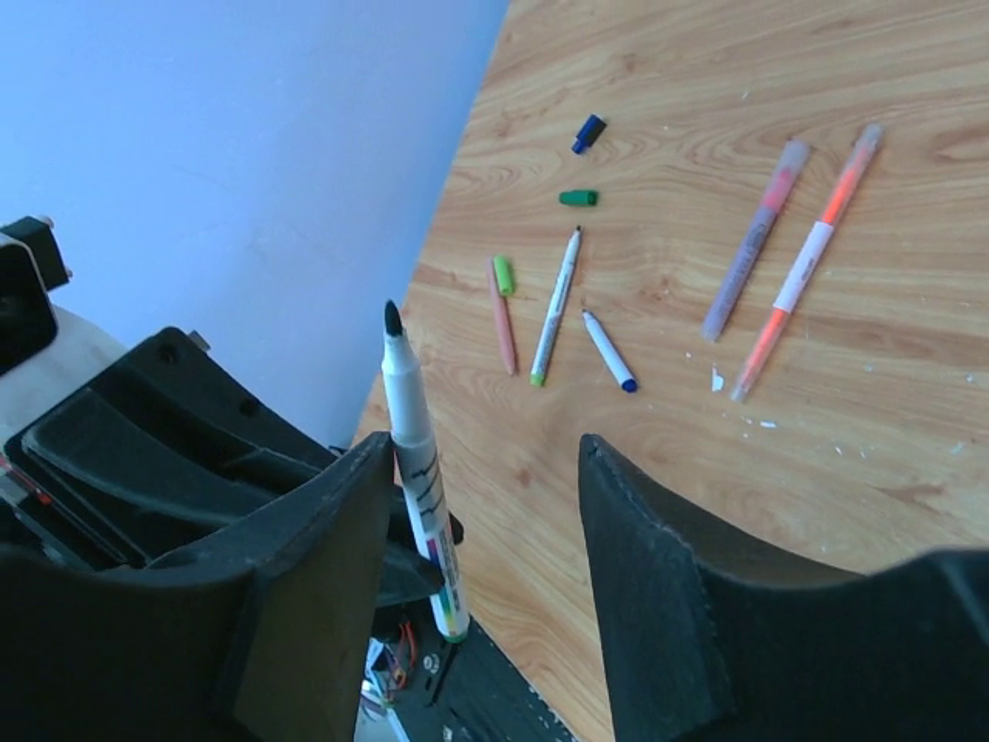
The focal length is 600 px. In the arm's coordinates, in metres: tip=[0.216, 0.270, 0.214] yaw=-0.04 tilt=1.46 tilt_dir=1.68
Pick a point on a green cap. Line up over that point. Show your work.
Green cap: at (572, 197)
Going straight down, the gripper lands at: (464, 446)
Error right in the picture ≈ -0.131 m (measured parallel to the ground, though from here the point appears right of the landing spot)
Error up in the picture ≈ 0.311 m
Picture right, in the arm's axes = (cos(yaw), sin(yaw)) = (cos(-0.04), sin(-0.04)) = (0.999, -0.040)
Picture up, in the arm's axes = (-sin(yaw), cos(yaw)) = (0.040, 0.999)
Move = error right × picture right + error up × picture up = -0.131 × (0.999, -0.040) + 0.311 × (0.040, 0.999) = (-0.118, 0.316) m
New position = tip + move = (0.216, 0.270) + (-0.118, 0.316) = (0.098, 0.586) m
Distance to move = √((-0.118)² + 0.316²) = 0.337 m
Lined up before the move (within 0.02 m)? 0.337 ≥ 0.02, so no
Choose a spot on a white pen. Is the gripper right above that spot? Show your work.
White pen: at (558, 302)
Going straight down, the gripper lands at: (464, 446)
Error right in the picture ≈ -0.159 m (measured parallel to the ground, though from here the point appears right of the landing spot)
Error up in the picture ≈ 0.223 m
Picture right, in the arm's axes = (cos(yaw), sin(yaw)) = (cos(-0.04), sin(-0.04)) = (0.999, -0.040)
Picture up, in the arm's axes = (-sin(yaw), cos(yaw)) = (0.040, 0.999)
Move = error right × picture right + error up × picture up = -0.159 × (0.999, -0.040) + 0.223 × (0.040, 0.999) = (-0.150, 0.229) m
New position = tip + move = (0.216, 0.270) + (-0.150, 0.229) = (0.066, 0.499) m
Distance to move = √((-0.150)² + 0.229²) = 0.274 m
Lined up (within 0.02 m)? 0.274 ≥ 0.02, so no
